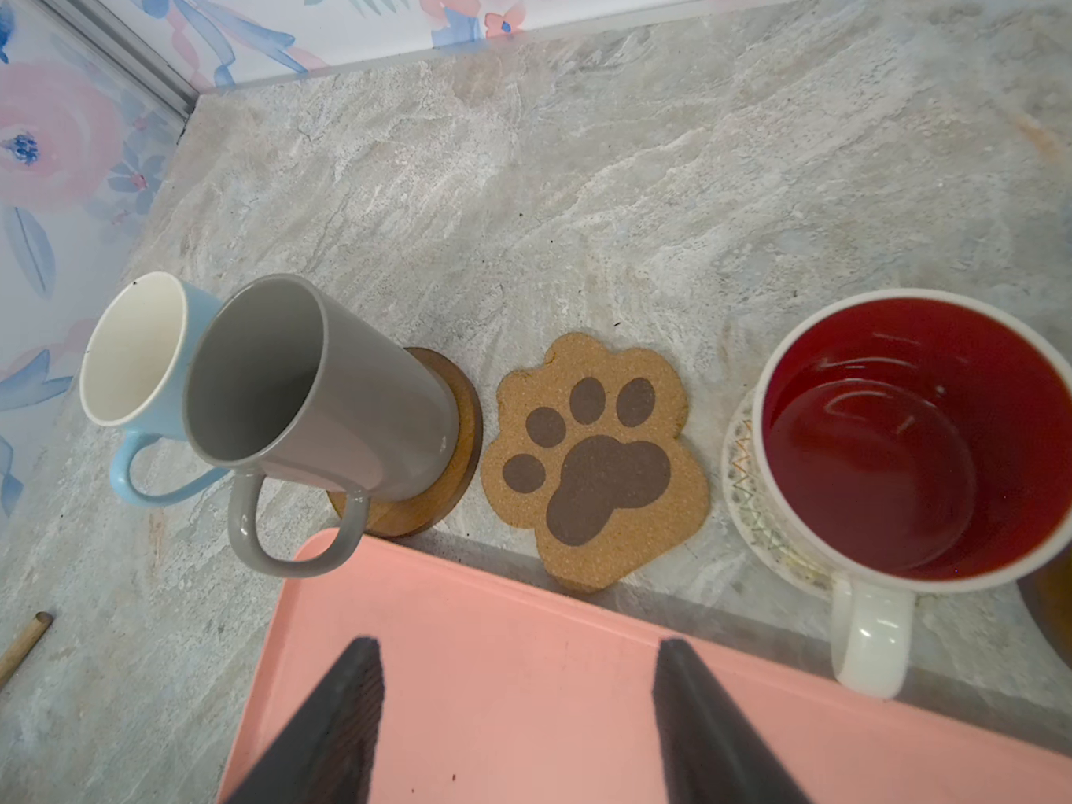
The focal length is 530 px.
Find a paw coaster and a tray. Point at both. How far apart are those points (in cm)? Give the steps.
Paw coaster: at (591, 472), depth: about 27.2 cm
Tray: at (517, 731), depth: about 25.0 cm
Offset in the image plane: about 11.6 cm
Depth offset = 27.2 - 25.0 = 2.2 cm
Total distance = sqrt(offset in the image plane^2 + depth offset^2) = sqrt(11.6^2 + 2.2^2) = 11.8 cm
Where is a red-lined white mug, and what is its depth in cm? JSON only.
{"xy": [926, 436], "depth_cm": 21.6}
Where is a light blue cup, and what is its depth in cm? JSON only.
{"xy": [140, 351], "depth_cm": 32.3}
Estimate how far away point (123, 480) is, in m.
0.28
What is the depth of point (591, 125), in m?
0.35
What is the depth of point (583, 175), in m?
0.34
